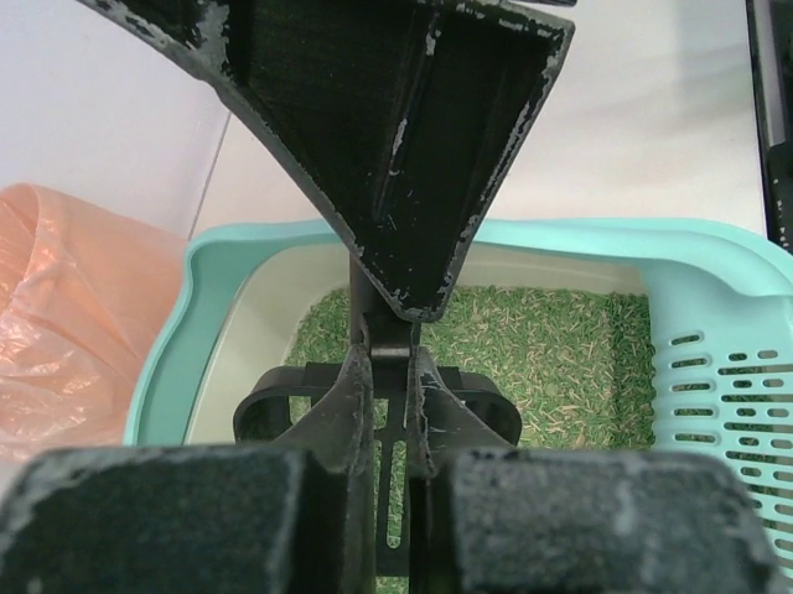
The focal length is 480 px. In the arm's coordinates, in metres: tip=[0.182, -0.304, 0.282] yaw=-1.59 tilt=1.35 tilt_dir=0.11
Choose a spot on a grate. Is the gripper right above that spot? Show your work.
Grate: at (730, 408)
Spot straight below the gripper: (393, 358)
Gap right in the picture ≈ 0.097 m
Gap up in the picture ≈ 0.005 m (measured in the arm's xy plane; from this camera angle, the point appears below the landing spot)
Picture right, in the arm's axes = (cos(yaw), sin(yaw)) = (cos(-1.59), sin(-1.59)) = (-0.019, -1.000)
Picture up, in the arm's axes = (-sin(yaw), cos(yaw)) = (1.000, -0.019)
Move = gap right · picture right + gap up · picture up = 0.097 · (-0.019, -1.000) + 0.005 · (1.000, -0.019) = (0.003, -0.097) m
Goal = tip + move = (0.182, -0.304) + (0.003, -0.097) = (0.185, -0.401) m
Distance to move = √(0.003² + (-0.097)²) = 0.097 m
Lined up (within 0.02 m)? 0.097 ≥ 0.02, so no
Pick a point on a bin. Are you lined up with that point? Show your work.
Bin: at (62, 334)
Spot straight below the gripper: (393, 358)
Gap right in the picture ≈ -0.339 m
Gap up in the picture ≈ 0.092 m
Picture right, in the arm's axes = (cos(yaw), sin(yaw)) = (cos(-1.59), sin(-1.59)) = (-0.019, -1.000)
Picture up, in the arm's axes = (-sin(yaw), cos(yaw)) = (1.000, -0.019)
Move = gap right · picture right + gap up · picture up = -0.339 · (-0.019, -1.000) + 0.092 · (1.000, -0.019) = (0.098, 0.337) m
Goal = tip + move = (0.182, -0.304) + (0.098, 0.337) = (0.280, 0.033) m
Distance to move = √(0.098² + 0.337²) = 0.351 m
Lined up (within 0.02 m)? 0.351 ≥ 0.02, so no
